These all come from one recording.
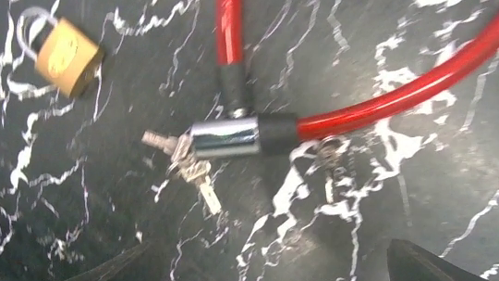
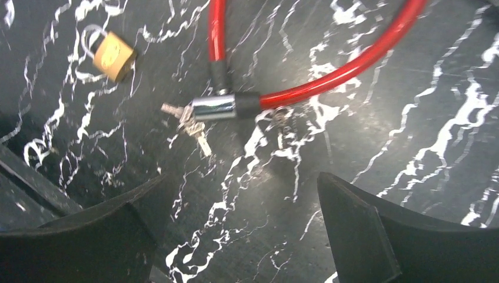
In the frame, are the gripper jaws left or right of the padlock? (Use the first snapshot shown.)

right

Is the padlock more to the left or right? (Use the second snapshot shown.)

left

